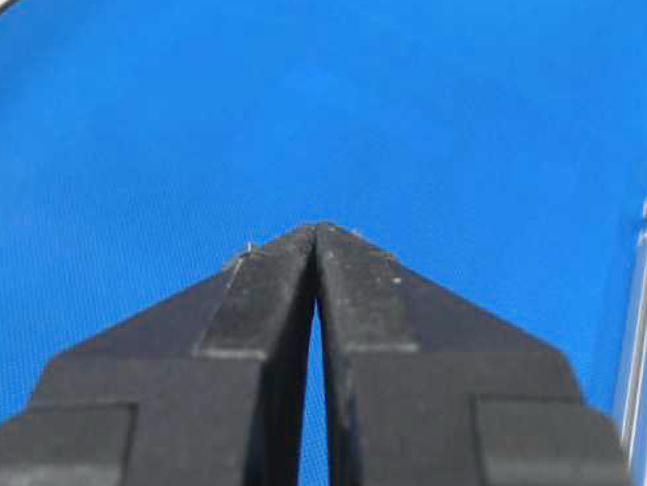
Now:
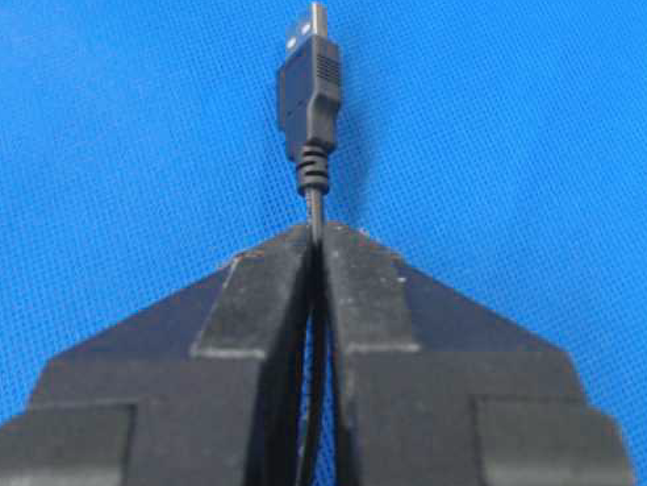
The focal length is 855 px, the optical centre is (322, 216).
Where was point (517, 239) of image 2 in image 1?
hidden
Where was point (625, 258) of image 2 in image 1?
hidden
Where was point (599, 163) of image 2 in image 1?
hidden
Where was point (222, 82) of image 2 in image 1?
hidden
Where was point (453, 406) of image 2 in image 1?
on the gripper
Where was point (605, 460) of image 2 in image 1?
on the gripper
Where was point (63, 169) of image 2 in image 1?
hidden
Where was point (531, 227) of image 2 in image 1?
hidden
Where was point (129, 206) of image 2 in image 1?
hidden
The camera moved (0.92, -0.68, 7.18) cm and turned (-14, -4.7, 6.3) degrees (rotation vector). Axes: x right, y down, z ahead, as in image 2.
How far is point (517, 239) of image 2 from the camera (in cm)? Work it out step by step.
In image 1: hidden, so can't triangulate
Depth ≈ 18.7 cm
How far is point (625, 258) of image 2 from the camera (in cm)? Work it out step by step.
In image 1: hidden, so can't triangulate
Depth ≈ 18.7 cm
